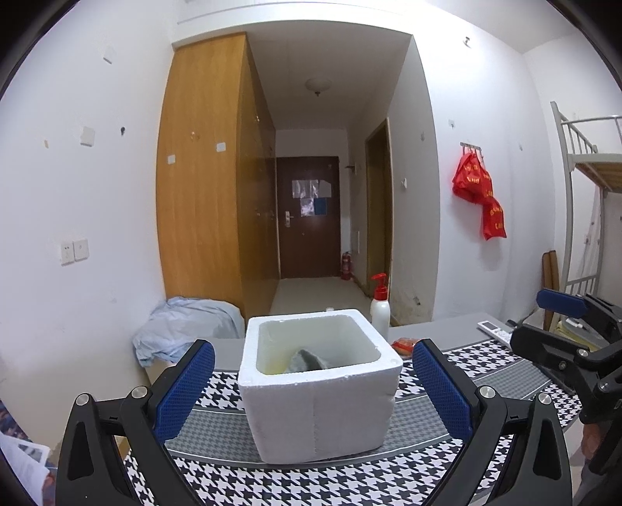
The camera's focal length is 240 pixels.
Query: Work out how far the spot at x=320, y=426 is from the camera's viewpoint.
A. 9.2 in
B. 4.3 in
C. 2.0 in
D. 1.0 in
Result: A
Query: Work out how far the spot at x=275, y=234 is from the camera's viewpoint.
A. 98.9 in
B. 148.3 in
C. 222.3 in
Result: B
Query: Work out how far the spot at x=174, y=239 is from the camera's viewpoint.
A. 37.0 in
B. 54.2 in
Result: B
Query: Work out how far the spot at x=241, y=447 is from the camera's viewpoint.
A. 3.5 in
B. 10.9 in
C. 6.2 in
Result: B
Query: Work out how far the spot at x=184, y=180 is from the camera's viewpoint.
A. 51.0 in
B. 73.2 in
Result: A
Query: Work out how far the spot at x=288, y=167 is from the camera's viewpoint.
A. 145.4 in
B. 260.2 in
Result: A
